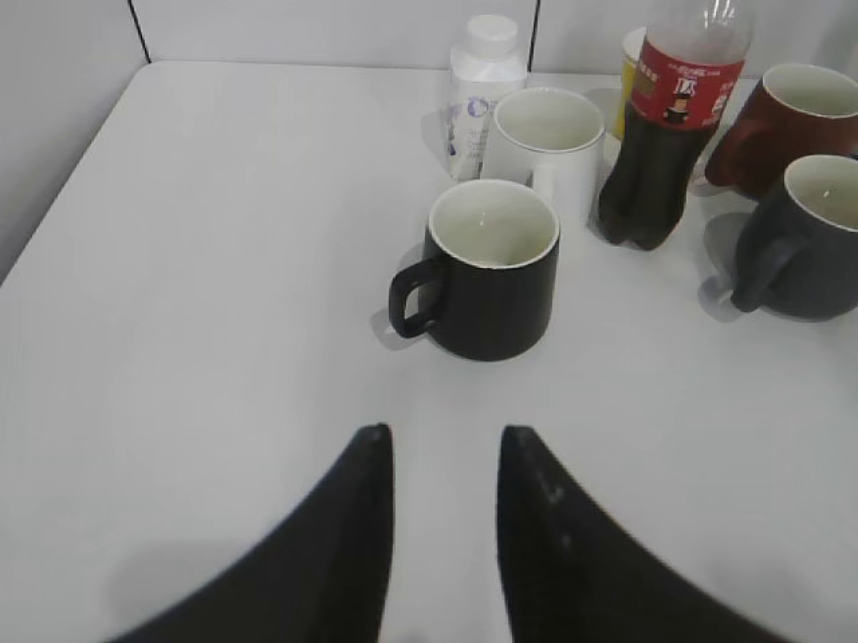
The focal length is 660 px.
If this photo were mirrored left-to-right, would the cup then appear to the right of the cola bottle near (695, 46)?
A) yes
B) no
A) yes
Once the image is turned upside down by a half-turn rotation, is the cup on the left or right of the cola bottle near (695, 46)?
A) left
B) right
B) right
